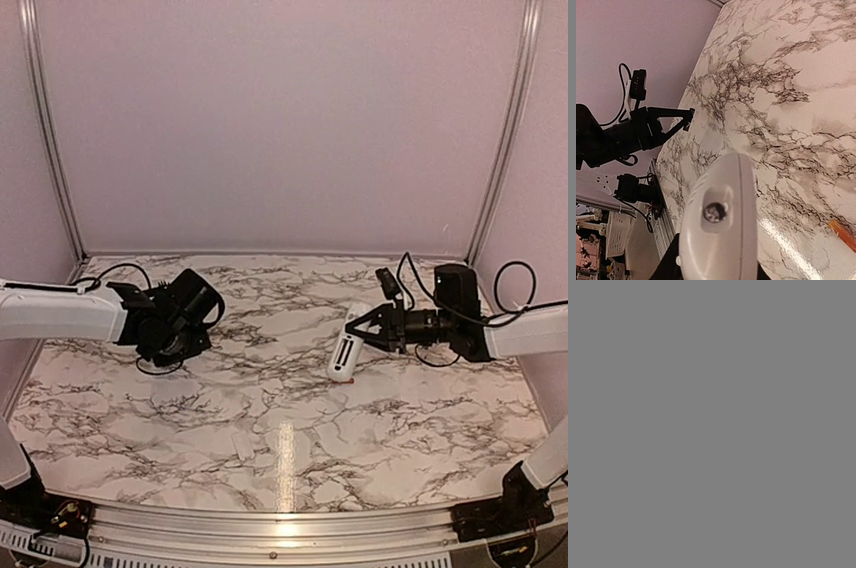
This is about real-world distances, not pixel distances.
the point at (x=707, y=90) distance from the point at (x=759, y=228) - 397 mm
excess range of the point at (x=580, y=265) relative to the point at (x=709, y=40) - 1799 mm
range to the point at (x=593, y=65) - 614 mm
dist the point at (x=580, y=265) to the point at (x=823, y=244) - 3945 mm
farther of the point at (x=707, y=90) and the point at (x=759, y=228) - The point at (x=707, y=90)
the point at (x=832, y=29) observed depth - 227 mm
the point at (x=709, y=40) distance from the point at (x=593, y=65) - 440 mm
